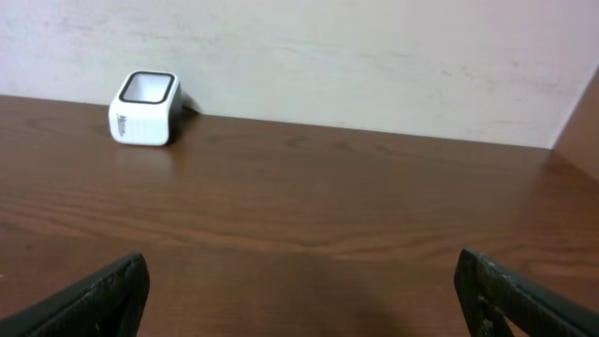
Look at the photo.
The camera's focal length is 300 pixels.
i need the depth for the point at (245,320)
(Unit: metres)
Around 0.251 metres

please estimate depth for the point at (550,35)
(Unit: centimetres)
Around 53.0 centimetres

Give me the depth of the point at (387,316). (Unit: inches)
Around 10.5 inches

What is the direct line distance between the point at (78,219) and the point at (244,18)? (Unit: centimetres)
Around 39.7 centimetres

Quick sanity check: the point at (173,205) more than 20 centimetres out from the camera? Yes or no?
Yes

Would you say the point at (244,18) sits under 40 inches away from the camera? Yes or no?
Yes

